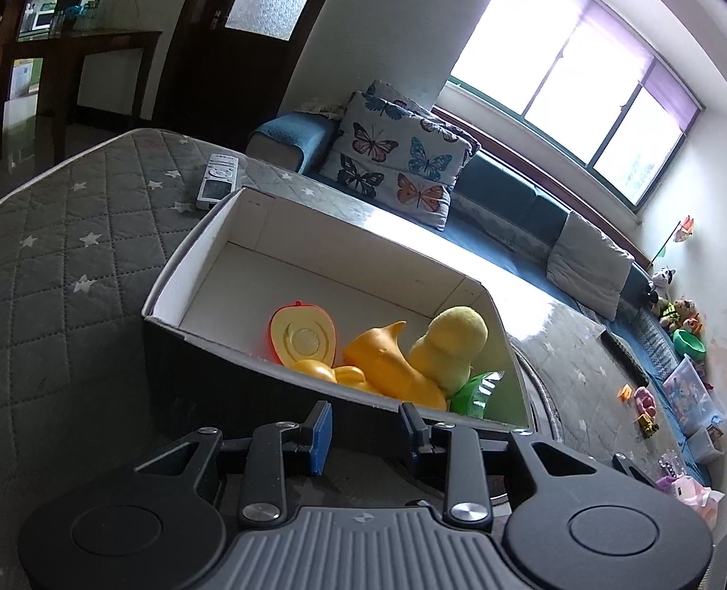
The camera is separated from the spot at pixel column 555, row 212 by 1.74 m.
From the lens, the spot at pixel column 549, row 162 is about 2.18 m away.
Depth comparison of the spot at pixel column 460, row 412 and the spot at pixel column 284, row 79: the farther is the spot at pixel column 284, row 79.
